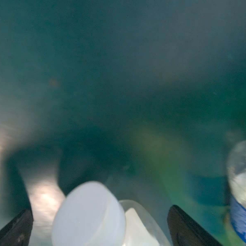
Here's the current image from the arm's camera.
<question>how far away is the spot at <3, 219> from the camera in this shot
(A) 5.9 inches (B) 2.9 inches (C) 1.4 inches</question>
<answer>(B)</answer>
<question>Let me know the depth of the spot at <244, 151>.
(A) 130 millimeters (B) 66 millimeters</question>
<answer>(A)</answer>
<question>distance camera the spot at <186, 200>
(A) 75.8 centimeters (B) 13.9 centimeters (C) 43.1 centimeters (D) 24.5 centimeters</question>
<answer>(B)</answer>
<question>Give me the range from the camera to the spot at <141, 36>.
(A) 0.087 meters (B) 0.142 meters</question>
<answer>(A)</answer>
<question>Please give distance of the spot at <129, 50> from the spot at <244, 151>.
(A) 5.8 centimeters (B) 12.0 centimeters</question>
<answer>(B)</answer>
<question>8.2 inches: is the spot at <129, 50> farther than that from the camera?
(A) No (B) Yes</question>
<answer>(A)</answer>
